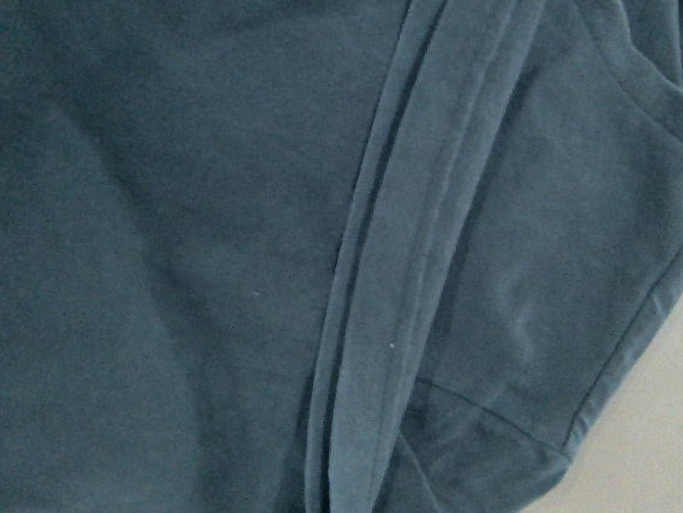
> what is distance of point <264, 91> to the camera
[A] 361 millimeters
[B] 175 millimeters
B
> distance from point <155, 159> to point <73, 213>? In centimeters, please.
2.8 centimeters
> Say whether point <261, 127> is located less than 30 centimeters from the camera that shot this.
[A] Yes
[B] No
A
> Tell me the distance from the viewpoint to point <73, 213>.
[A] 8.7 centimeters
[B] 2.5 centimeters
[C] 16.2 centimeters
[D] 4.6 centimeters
C
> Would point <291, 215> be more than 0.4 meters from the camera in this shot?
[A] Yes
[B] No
B
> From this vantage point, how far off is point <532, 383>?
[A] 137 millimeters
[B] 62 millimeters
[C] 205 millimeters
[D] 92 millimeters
C
